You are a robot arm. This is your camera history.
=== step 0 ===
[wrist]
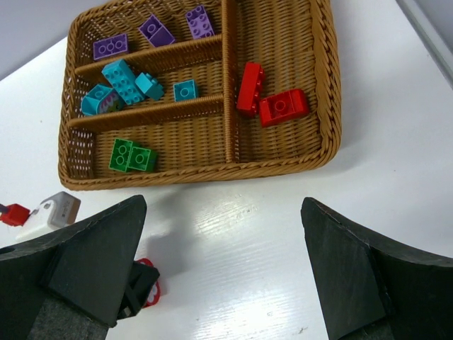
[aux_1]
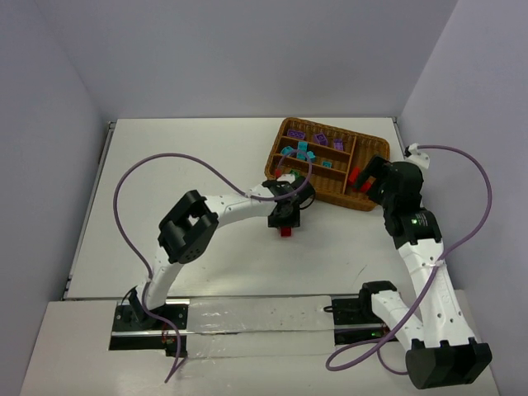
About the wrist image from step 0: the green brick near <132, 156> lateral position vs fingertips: left: 0.143 metres
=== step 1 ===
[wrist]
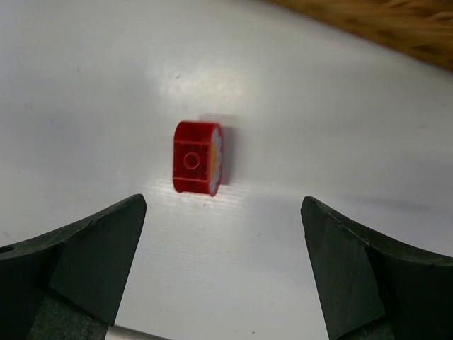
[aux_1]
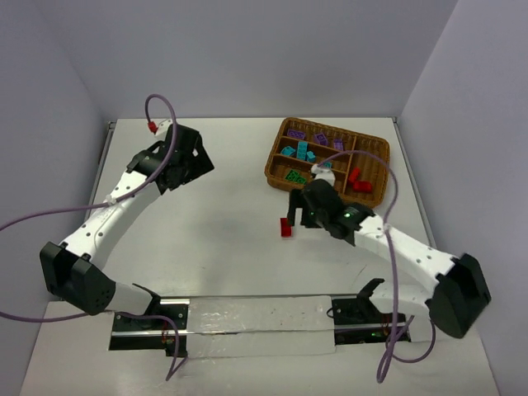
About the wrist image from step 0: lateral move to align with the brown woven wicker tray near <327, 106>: right: 0.109 metres
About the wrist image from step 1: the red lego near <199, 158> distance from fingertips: 0.070 metres
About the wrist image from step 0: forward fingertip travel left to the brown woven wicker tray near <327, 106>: 0.167 metres
